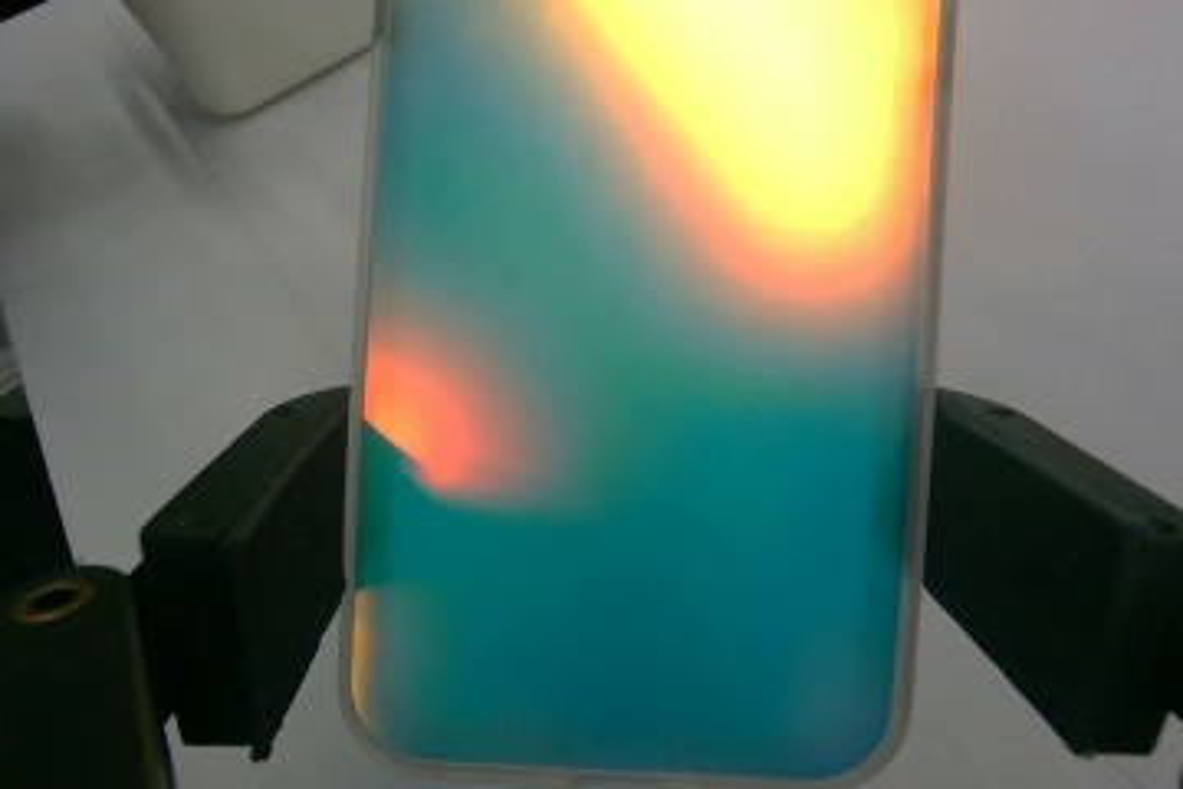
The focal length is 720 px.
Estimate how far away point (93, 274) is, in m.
0.313
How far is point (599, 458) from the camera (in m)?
0.080
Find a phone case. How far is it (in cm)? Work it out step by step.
Pixel: (645, 373)
Opposite edges: (356, 371), (928, 399)
Span in the image = √((928 - 356)² + (399 - 371)²) = 573 px
Physical span ≈ 6.5 cm
Depth = focal length × physical span / span in the image = 720 × 6.5 / 573 = 8.2 cm
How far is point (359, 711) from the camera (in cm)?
8.2
